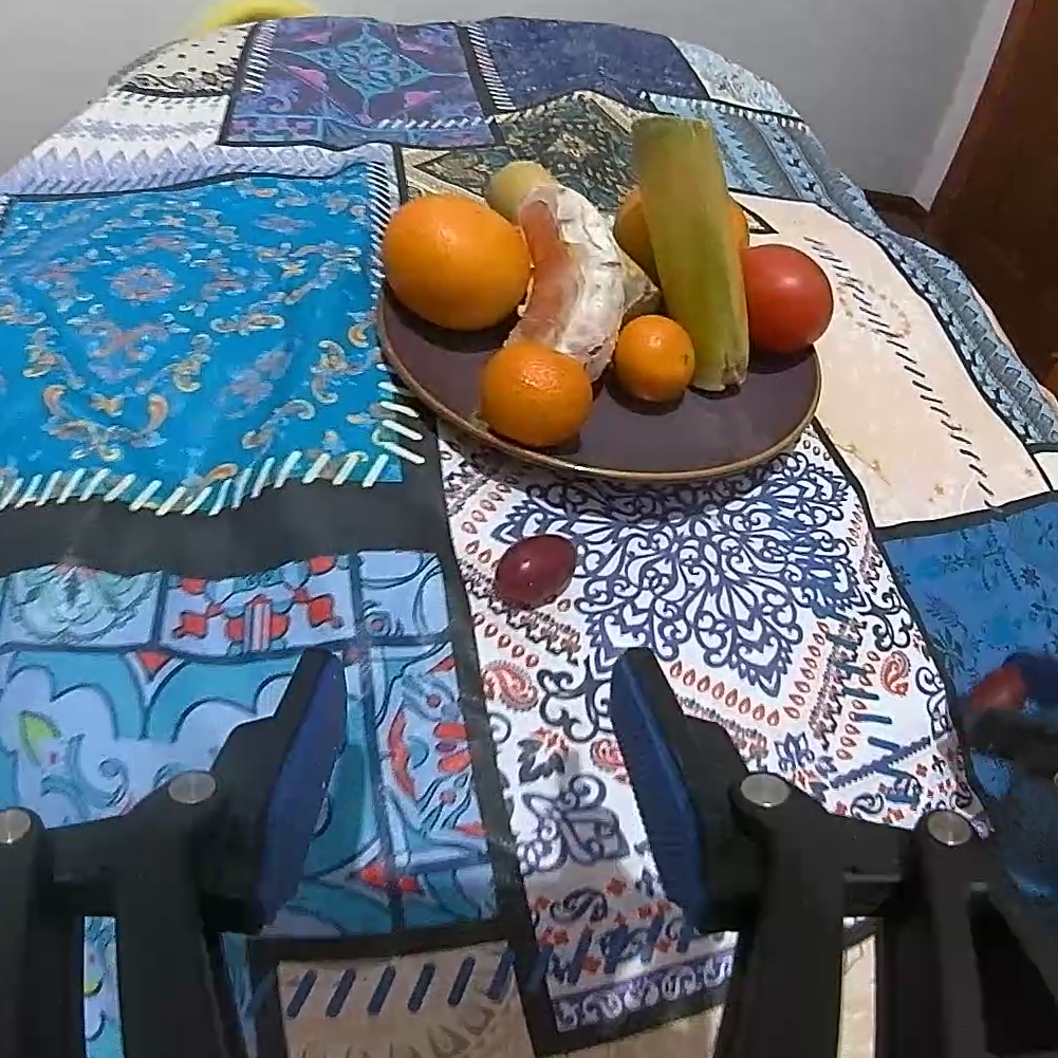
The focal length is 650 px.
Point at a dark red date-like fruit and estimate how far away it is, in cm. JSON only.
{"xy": [535, 568], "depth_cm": 19.9}
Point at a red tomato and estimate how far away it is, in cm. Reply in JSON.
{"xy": [787, 292], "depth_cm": 24.5}
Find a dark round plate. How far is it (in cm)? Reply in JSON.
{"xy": [705, 434], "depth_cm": 24.6}
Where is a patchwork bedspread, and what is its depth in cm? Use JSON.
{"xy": [118, 459], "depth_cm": 21.4}
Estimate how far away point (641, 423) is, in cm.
24.8
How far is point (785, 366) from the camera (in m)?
0.268
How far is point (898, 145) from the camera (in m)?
1.570
